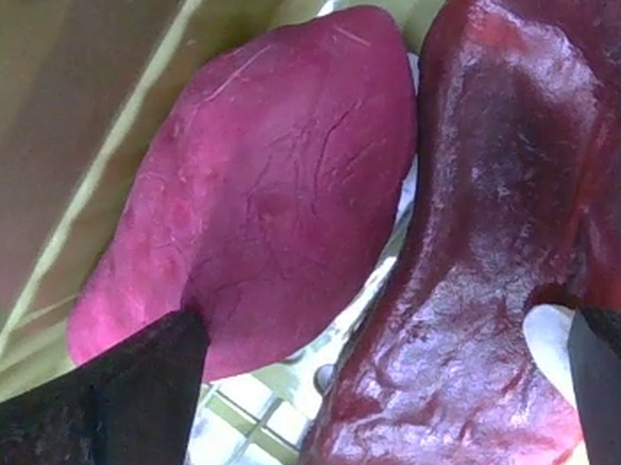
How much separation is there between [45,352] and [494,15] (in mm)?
140

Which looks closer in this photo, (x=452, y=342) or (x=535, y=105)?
(x=535, y=105)

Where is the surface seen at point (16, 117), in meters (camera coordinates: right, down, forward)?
(-0.045, -0.018, 0.126)

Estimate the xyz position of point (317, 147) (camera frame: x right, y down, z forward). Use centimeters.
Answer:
(0.2, -1.5, 13.9)

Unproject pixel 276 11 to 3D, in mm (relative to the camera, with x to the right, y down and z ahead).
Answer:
(-7, -47, 167)

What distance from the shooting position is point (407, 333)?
0.161m

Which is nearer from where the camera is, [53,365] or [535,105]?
[535,105]

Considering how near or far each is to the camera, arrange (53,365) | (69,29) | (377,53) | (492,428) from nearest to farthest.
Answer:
1. (69,29)
2. (377,53)
3. (492,428)
4. (53,365)

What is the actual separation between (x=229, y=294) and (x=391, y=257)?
0.037 meters

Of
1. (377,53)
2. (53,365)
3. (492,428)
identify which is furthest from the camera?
(53,365)

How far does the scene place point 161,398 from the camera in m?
0.128

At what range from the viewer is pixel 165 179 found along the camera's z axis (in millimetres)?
150

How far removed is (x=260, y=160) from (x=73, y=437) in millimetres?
60

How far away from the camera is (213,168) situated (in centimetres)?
14.2

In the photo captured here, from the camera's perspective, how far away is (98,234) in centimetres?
17.7

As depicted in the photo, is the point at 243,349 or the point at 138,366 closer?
the point at 138,366

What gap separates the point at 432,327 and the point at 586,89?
5.7 centimetres

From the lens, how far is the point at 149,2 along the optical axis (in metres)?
0.129

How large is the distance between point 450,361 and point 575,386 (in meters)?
0.028

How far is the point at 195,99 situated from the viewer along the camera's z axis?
146mm

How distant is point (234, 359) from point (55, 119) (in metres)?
0.057

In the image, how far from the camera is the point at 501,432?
161 millimetres

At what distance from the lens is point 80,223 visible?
16.8cm
